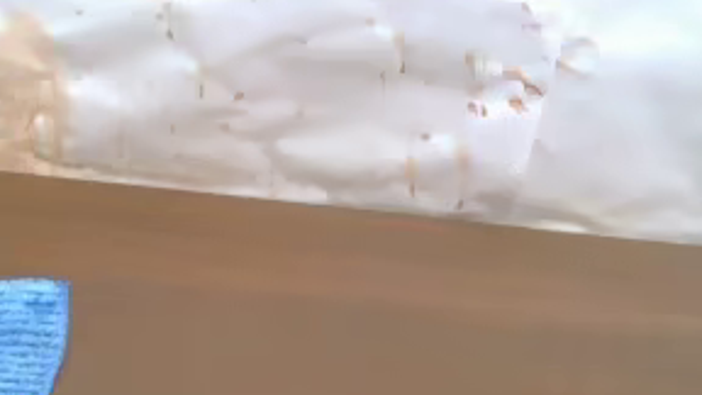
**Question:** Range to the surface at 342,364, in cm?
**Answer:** The surface at 342,364 sits about 43.8 centimetres away.

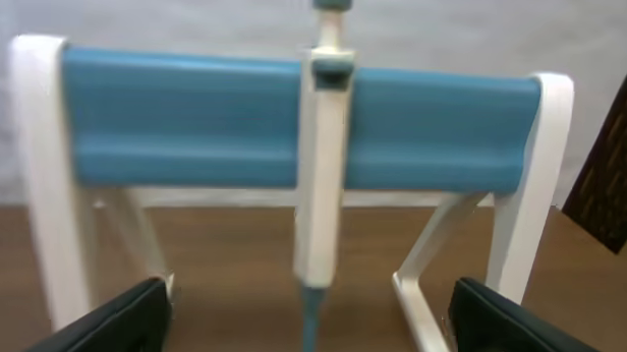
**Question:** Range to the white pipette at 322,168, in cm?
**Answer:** The white pipette at 322,168 sits about 18.0 centimetres away.

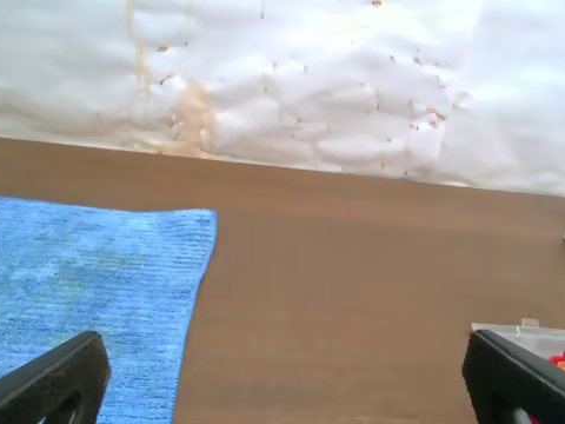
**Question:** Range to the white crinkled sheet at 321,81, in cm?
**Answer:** The white crinkled sheet at 321,81 sits about 56.5 centimetres away.

